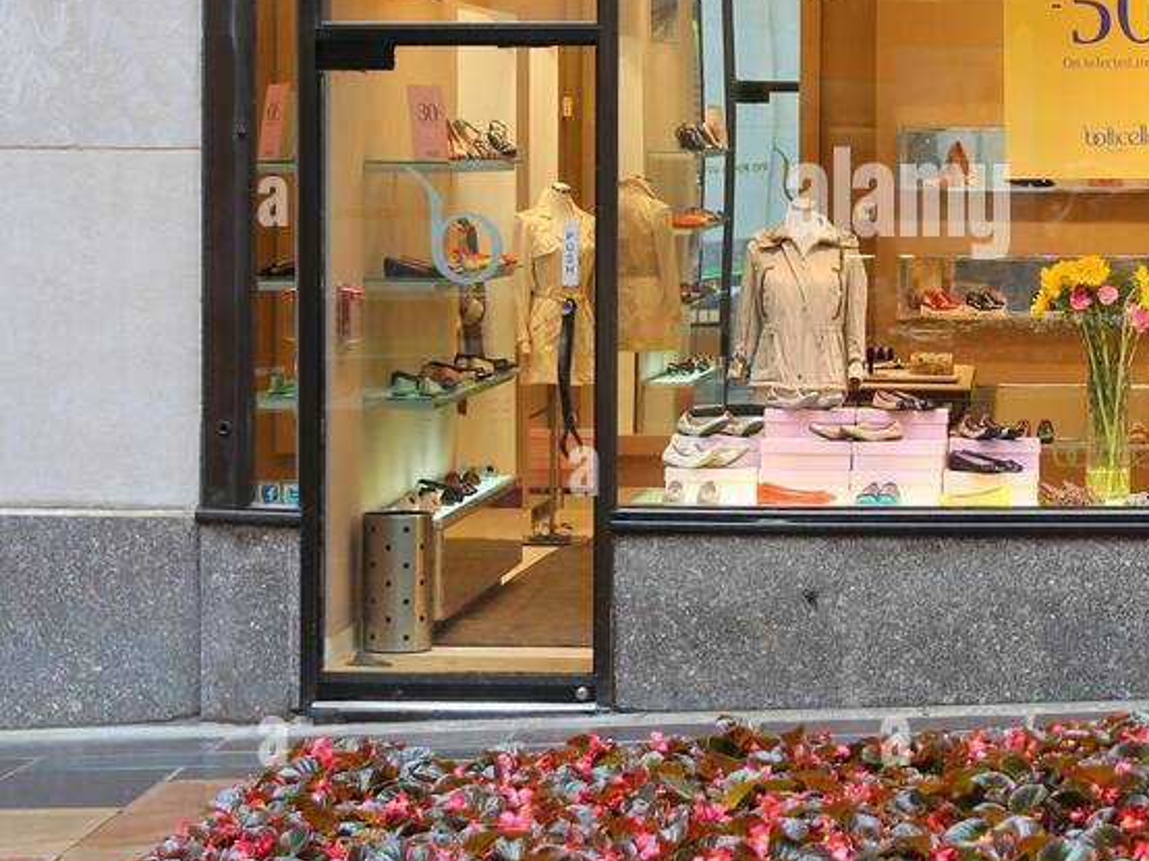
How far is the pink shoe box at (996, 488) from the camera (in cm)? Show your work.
Edge pixels: (942, 485), (1039, 485)
Real size ≈ 35.1 cm
Apparent size = 1039 − 942 = 97 px
Focal length ≈ 2770 px
Depth = focal length × real size / apparent size = 2770 × 35.1 / 97 = 1002.3 cm
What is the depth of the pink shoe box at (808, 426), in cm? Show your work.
Edge pixels: (764, 425), (850, 427)
Real size ≈ 31.6 cm
Apparent size = √((850 − 764)² + (427 − 425)²) = 86 px
Depth = focal length × real size / apparent size = 2770 × 31.6 / 86 = 1017.8 cm
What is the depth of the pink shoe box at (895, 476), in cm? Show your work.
Edge pixels: (845, 452), (945, 452)
Real size ≈ 36.2 cm
Apparent size = 945 − 845 = 100 px
Depth = focal length × real size / apparent size = 2770 × 36.2 / 100 = 1002.7 cm
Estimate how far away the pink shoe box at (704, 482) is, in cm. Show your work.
Edge pixels: (663, 483), (757, 489)
Real size ≈ 34.2 cm
Apparent size = √((757 − 663)² + (489 − 483)²) = 94 px
Depth = focal length × real size / apparent size = 2770 × 34.2 / 94 = 1007.8 cm
